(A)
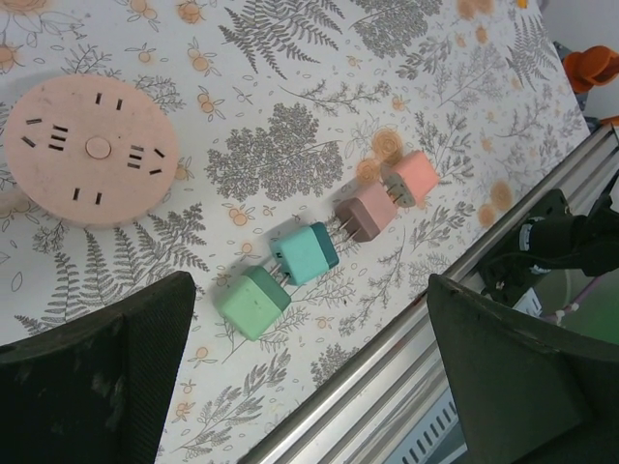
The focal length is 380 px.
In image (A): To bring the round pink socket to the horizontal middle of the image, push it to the right.
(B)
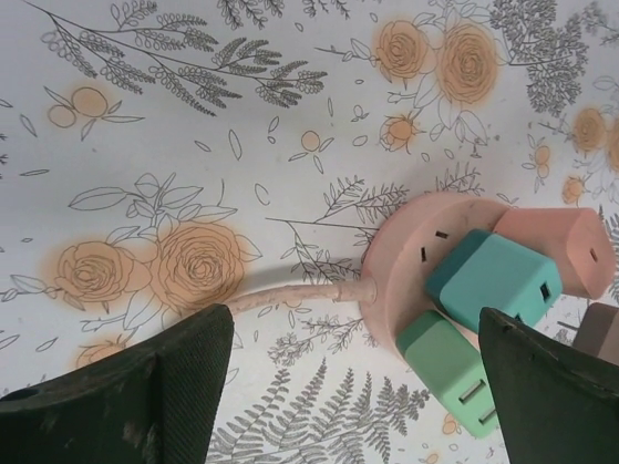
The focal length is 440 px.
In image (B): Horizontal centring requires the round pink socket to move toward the left.
